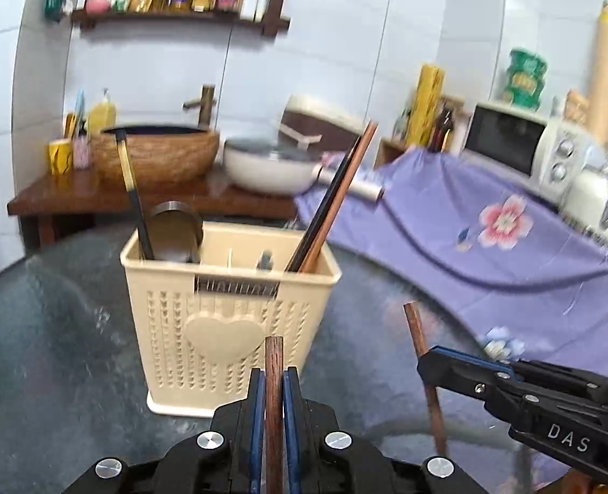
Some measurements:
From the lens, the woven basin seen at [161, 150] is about 0.727m away.
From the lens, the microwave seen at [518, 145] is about 0.828m away.
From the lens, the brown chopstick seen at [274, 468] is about 0.095m away.
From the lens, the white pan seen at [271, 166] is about 0.821m away.
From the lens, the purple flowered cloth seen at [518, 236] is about 0.719m away.
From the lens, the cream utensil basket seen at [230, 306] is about 0.205m away.
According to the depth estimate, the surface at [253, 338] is 0.220m from the camera.
